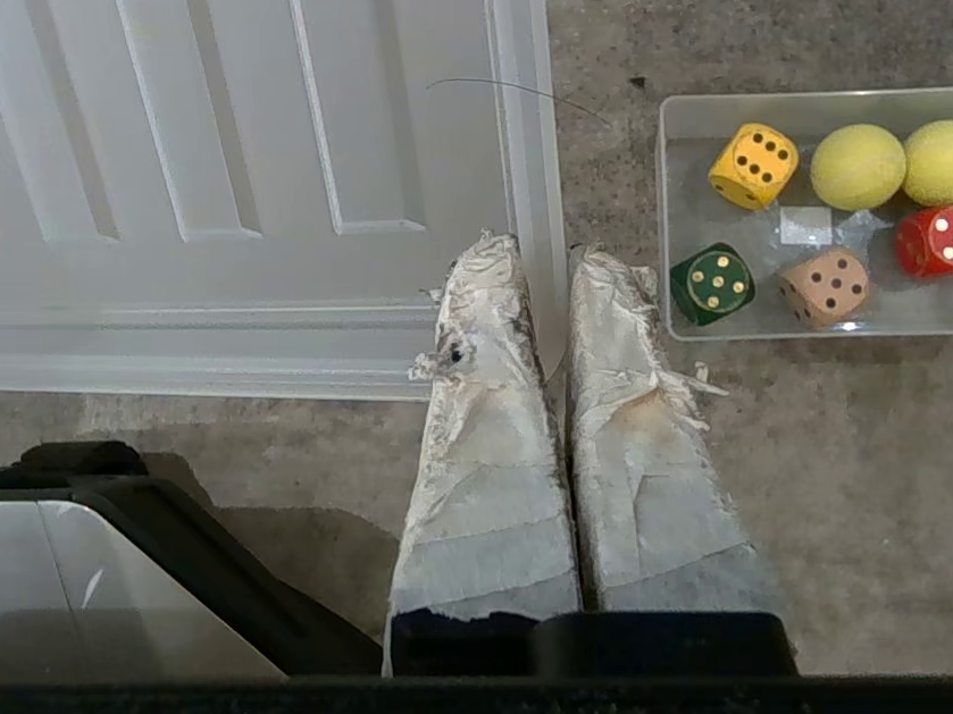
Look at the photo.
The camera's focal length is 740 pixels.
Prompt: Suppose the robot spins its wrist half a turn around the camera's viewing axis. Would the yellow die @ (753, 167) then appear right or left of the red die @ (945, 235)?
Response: Right.

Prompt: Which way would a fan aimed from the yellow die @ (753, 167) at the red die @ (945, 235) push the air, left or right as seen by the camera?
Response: Right.

